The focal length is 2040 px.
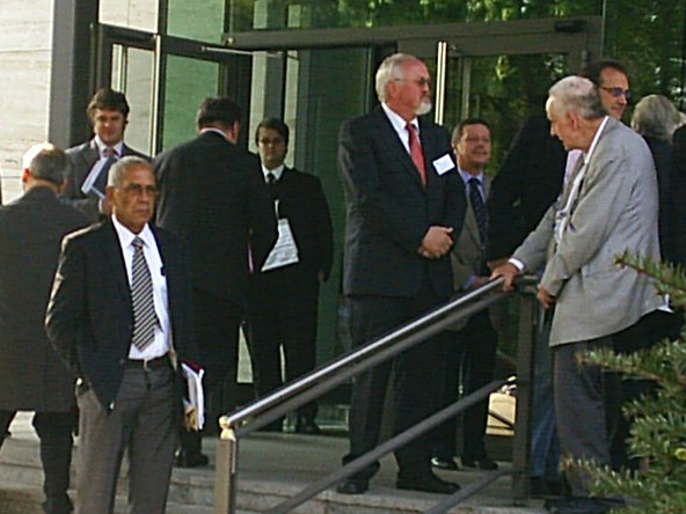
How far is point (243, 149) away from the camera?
35.4 feet

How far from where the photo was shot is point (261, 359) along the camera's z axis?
12.5 m

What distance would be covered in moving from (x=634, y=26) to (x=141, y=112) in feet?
10.5

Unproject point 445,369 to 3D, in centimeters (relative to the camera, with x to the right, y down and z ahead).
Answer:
(49, 54, 983)

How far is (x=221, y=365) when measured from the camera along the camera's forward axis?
412 inches

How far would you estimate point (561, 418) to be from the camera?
8.48m

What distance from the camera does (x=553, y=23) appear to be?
11745mm

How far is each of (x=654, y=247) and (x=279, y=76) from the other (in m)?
5.18

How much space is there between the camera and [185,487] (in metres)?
9.96

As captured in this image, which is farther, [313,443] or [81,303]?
[313,443]

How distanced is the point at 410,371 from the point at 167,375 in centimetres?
152

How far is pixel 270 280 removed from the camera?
1244 centimetres

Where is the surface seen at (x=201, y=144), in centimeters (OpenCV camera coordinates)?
(-72, -57, 1035)

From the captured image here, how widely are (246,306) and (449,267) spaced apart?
156 cm

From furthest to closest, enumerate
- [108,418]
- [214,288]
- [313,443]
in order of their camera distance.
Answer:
[313,443] > [214,288] > [108,418]

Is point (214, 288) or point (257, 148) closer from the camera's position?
point (214, 288)

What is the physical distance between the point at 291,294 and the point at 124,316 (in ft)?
14.1

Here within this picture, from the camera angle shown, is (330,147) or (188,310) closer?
(188,310)

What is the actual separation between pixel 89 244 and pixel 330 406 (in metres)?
5.52

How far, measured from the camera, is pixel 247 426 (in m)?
7.60

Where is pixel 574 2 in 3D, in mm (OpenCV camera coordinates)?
(1319, -1451, 11728)

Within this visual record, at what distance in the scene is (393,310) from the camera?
31.0ft

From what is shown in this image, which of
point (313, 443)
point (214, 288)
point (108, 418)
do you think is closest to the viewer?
point (108, 418)
